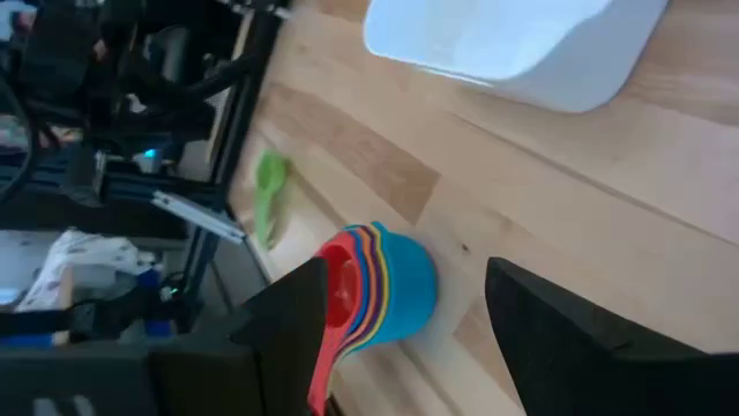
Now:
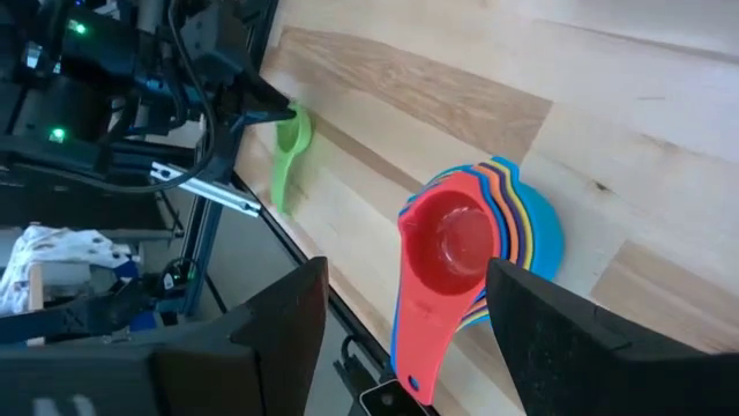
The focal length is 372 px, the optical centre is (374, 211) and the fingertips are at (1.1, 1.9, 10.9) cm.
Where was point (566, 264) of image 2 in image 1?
[440, 307]
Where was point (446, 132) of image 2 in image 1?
[371, 189]
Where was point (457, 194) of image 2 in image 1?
[342, 249]
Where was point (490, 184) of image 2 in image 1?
[363, 243]
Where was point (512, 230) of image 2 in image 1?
[375, 280]
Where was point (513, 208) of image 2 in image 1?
[377, 264]
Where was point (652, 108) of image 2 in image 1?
[500, 190]
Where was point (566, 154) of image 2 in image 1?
[445, 218]
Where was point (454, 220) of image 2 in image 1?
[349, 267]
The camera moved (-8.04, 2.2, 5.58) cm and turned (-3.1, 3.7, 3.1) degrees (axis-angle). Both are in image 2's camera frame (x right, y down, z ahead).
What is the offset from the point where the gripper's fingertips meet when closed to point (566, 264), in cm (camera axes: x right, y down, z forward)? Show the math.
In image 1: (440, 307)
Lens distortion: small
Corrected for the turn = (440, 307) rotated by (3.1, -3.7, -3.1) degrees = (419, 282)
Parallax in x = 419 − 566 = -147 px
Pixels from centre = 419 − 374 = 45 px
Depth = (focal length × move right − pixels from centre × move ahead) / parallax = (372 × (-8.04) − 45 × 5.58) / (-147) = (-2990.88 − 251.1) / (-147) = -3241.98 / (-147) = 22.1 cm
Right of the camera = (x − centre x) × depth / focal length = (566 − 374) × 22.1 / 372 = 11.4 cm
Down from the camera = (y − centre y) × depth / focal length = (264 − 211) × 22.1 / 372 = 3.1 cm
From the fingertips = (right, down, depth) − fingertips = (11.4, 3.1, 22.1) − (1.1, 1.9, 10.9) = (10.3, 1.2, 11.2) cm
Between the fingers? no
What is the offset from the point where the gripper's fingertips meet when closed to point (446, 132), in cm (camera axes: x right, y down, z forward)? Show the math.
In image 1: (371, 189)
Lens distortion: small
Corrected for the turn = (371, 189) rotated by (3.1, -3.7, -3.1) degrees = (345, 169)
Parallax in x = 345 − 446 = -101 px
Pixels from centre = 345 − 374 = -29 px
Depth = (focal length × move right − pixels from centre × move ahead) / parallax = (372 × (-8.04) − (-29) × 5.58) / (-101) = (-2990.88 − (-161.82)) / (-101) = -2829.06 / (-101) = 28.0 cm
Right of the camera = (x − centre x) × depth / focal length = (446 − 374) × 28.0 / 372 = 5.4 cm
Down from the camera = (y − centre y) × depth / focal length = (132 − 211) × 28.0 / 372 = -5.9 cm
From the fingertips = (right, down, depth) − fingertips = (5.4, -5.9, 28.0) − (1.1, 1.9, 10.9) = (4.3, -7.8, 17.1) cm
Between the fingers? no
